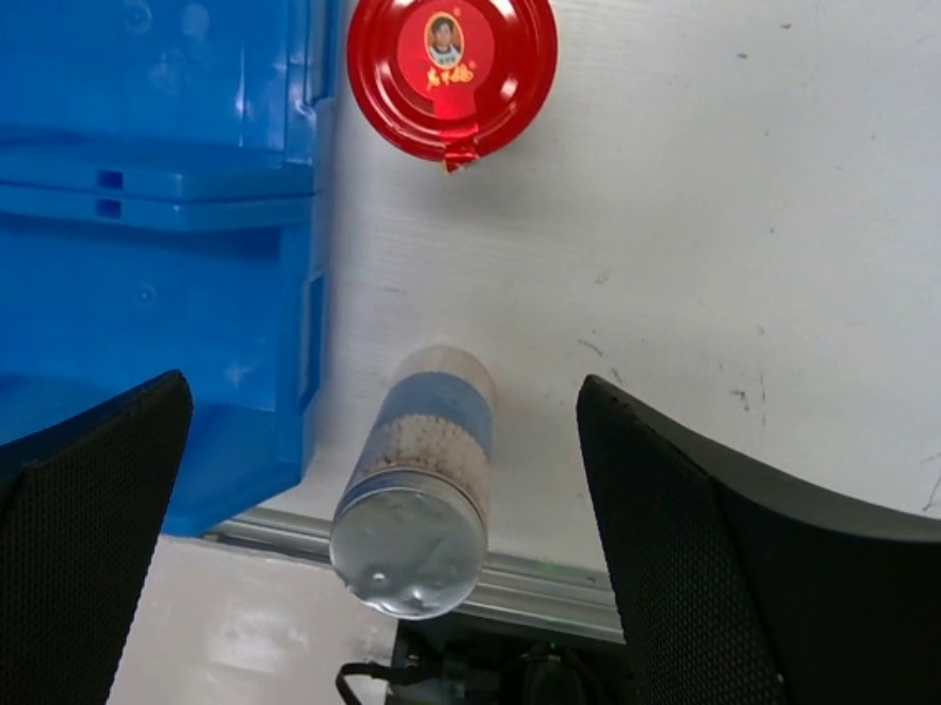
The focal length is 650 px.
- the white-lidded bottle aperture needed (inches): 2
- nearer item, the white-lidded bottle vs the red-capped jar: red-capped jar
